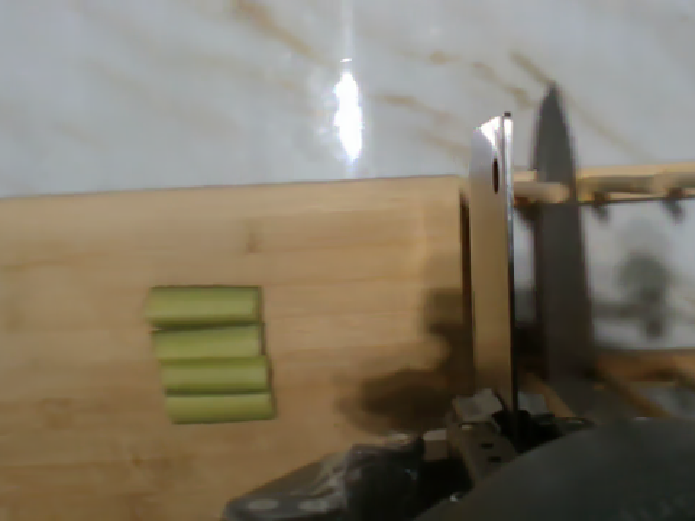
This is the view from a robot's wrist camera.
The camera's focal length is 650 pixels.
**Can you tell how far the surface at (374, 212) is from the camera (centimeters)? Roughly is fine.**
approx. 37 cm

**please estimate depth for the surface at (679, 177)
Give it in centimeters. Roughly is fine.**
approx. 32 cm

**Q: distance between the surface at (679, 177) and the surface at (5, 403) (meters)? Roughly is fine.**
approx. 0.39 m

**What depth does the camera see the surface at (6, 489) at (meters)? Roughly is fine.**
approx. 0.40 m

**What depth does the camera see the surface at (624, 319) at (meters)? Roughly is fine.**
approx. 0.39 m

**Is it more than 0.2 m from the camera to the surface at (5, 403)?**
yes

